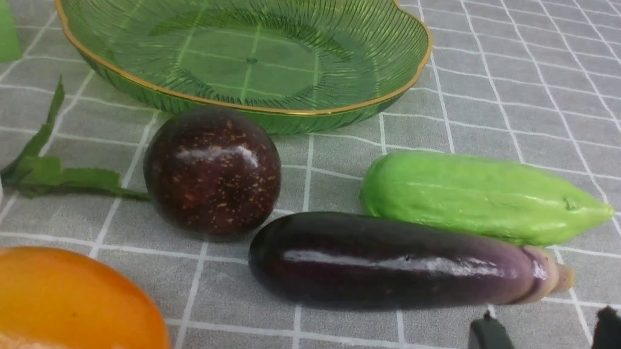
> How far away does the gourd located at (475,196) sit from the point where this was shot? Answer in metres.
~0.27 metres
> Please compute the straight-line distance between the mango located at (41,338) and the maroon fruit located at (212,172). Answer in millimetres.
~101 millimetres
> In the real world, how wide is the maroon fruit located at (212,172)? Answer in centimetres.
~6 centimetres
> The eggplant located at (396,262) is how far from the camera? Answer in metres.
~0.24 metres
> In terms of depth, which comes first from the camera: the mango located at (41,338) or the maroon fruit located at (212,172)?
the mango
